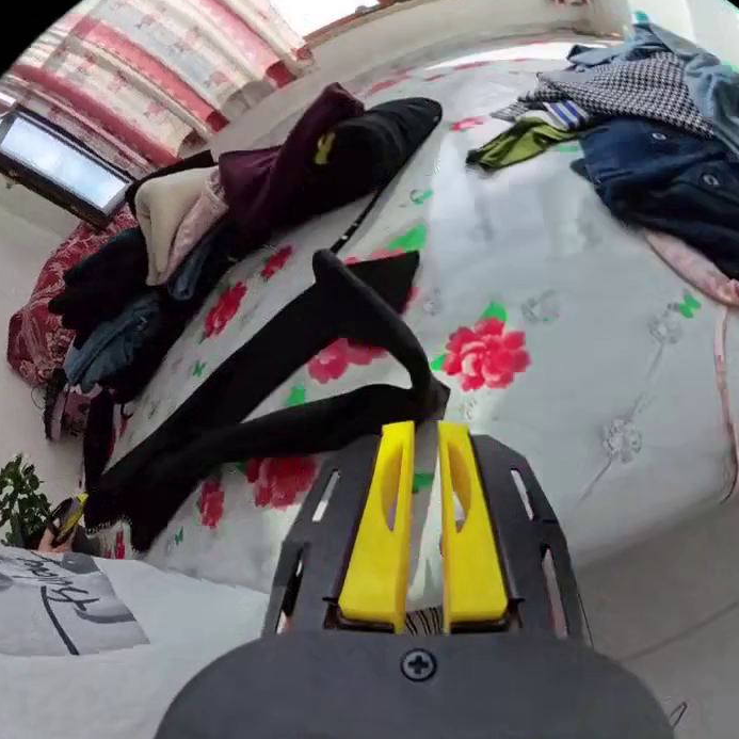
Q: Guess how far the point at (x=561, y=358) is from the lens. [centimeters]
A: 21.1 cm.
Q: So which is further, the point at (x=159, y=330) or the point at (x=339, y=354)?
A: The point at (x=159, y=330).
Q: distance camera the point at (x=534, y=325)
[centimeters]
A: 23.6 cm.
Q: Find the real distance, not the image one, between the point at (x=468, y=310) and the point at (x=159, y=330). [centimeters]
A: 76.9 cm.
Q: Depth estimate for the point at (x=524, y=212), please. [centimeters]
A: 30.1 cm.
Q: Are the camera and the point at (x=502, y=407) separated by more than 50 cm? Answer yes or no.
A: No.
Q: Estimate, in the real 3D scene, the distance from the point at (x=524, y=212) to the point at (x=561, y=358). [centimeters]
A: 19.9 cm.
